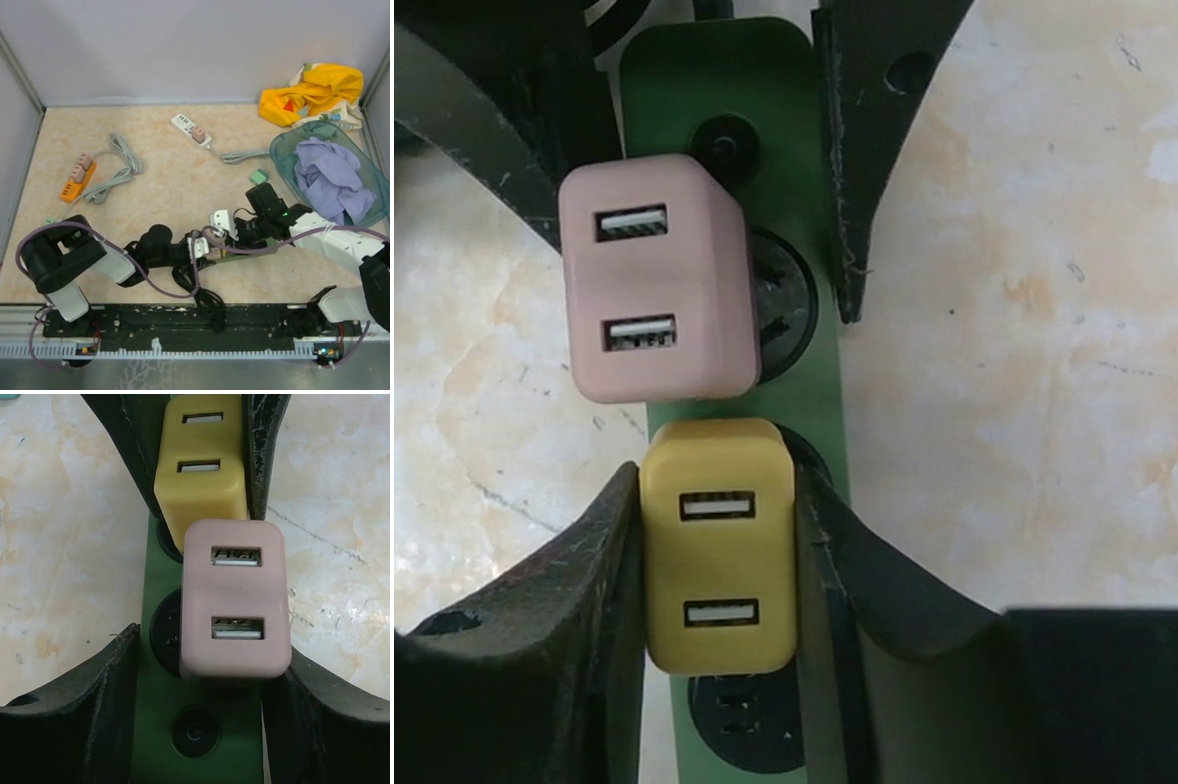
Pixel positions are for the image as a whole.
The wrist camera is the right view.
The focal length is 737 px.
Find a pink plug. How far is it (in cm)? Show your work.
Pixel: (651, 300)
Edge pixels: (650, 158), (669, 400)
Size in pixels = √((669 - 650)² + (400 - 158)²) = 243 px
True size ≈ 3.9 cm
Depth = focal length · true size / size in pixels = 737 · 3.9 / 243 = 11.8 cm
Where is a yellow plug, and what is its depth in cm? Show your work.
Pixel: (719, 553)
Edge pixels: (717, 421), (720, 675)
Size in pixels = √((720 - 717)² + (675 - 421)²) = 254 px
True size ≈ 4.2 cm
Depth = focal length · true size / size in pixels = 737 · 4.2 / 254 = 12.2 cm
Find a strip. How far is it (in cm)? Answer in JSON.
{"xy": [751, 88], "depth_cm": 16.2}
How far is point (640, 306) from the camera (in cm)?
11.7
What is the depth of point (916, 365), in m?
0.202
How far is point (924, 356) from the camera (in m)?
0.202
